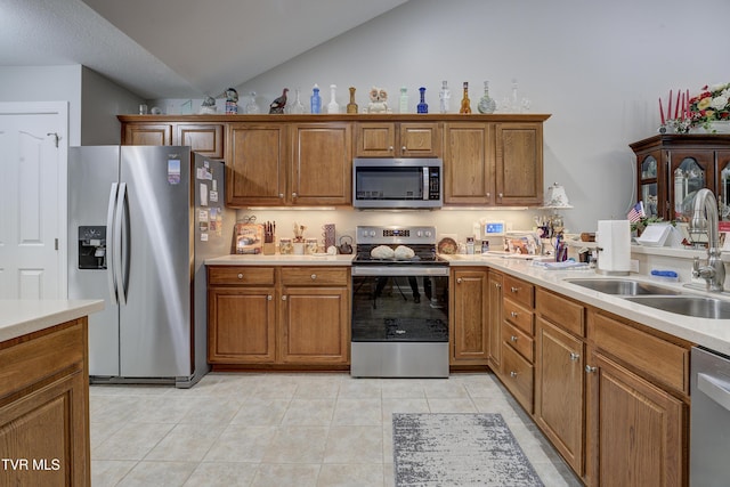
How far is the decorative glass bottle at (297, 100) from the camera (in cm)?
353.9
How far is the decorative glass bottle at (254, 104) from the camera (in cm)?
357.6
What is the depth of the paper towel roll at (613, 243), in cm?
210.5
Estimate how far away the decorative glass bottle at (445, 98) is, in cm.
344.1
